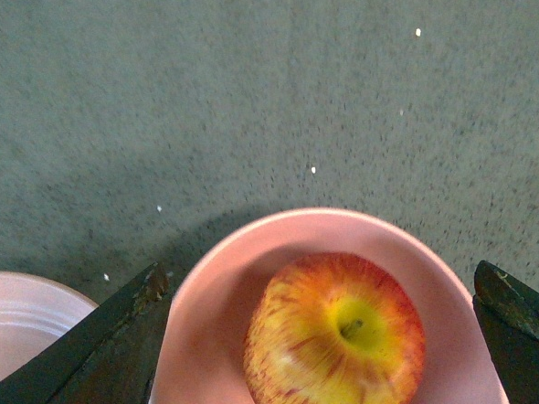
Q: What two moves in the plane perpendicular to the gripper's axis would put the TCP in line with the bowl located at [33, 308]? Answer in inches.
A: Left by 5.1 in, then down by 2.7 in.
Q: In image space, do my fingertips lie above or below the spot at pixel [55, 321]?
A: Above.
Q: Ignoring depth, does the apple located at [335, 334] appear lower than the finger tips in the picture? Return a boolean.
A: True.
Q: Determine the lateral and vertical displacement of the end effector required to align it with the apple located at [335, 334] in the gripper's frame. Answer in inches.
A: Right by 0.4 in, then down by 1.8 in.
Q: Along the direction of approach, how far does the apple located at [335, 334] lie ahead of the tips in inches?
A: 0.5 in.
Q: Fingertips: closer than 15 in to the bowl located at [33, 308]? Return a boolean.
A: True
